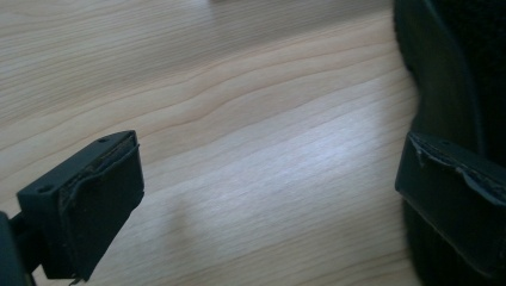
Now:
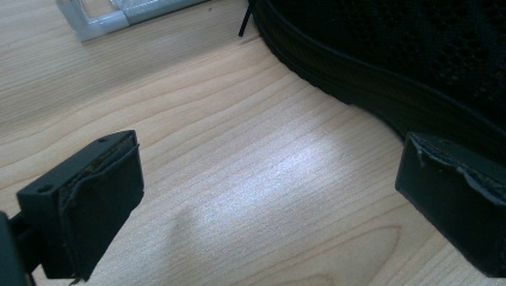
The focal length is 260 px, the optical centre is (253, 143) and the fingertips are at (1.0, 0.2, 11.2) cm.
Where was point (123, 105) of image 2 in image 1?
[263, 65]
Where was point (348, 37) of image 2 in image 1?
out of view
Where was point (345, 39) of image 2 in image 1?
out of view
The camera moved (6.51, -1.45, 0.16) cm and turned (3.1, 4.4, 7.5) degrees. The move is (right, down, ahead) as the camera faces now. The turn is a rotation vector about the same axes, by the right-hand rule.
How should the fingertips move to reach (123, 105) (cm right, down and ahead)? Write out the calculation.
Same point in image 1: (263, 65)
Lens distortion: small
Without the rotation = (263, 65) rotated by (-3.1, -4.4, -7.5) degrees = (234, 81)
Disparity in x = 234 - 123 = 111 px
Pixels from centre = 234 - 253 = -19 px
Depth = (focal length * move right - pixels from centre * move ahead) / disparity = (260 * 6.51 - (-19) * 0.16) / 111 = (1692.6 - (-3.04)) / 111 = 1695.64 / 111 = 15.3 cm
Right of the camera = (x - centre x) * depth / focal length = (123 - 253) * 15.3 / 260 = -7.7 cm
Down from the camera = (y - centre y) * depth / focal length = (105 - 143) * 15.3 / 260 = -2.2 cm
From the fingertips = (right, down, depth) - fingertips = (-7.7, -2.2, 15.3) - (1.0, 0.2, 11.2) = (-8.7, -2.4, 4.1) cm
Is that point where the fingertips would close? no
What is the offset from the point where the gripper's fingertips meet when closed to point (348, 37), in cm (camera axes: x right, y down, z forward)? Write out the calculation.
Same point in image 1: out of view, so can't triangulate
Estimated depth: about 12.9 cm
Right of the camera = (x - centre x) * depth / focal length = (348 - 253) * 12.9 / 260 = 4.7 cm
Down from the camera = (y - centre y) * depth / focal length = (37 - 143) * 12.9 / 260 = -5.3 cm
From the fingertips = (right, down, depth) - fingertips = (4.7, -5.3, 12.9) - (1.0, 0.2, 11.2) = (3.7, -5.5, 1.7) cm
Is that point where the fingertips would close? no
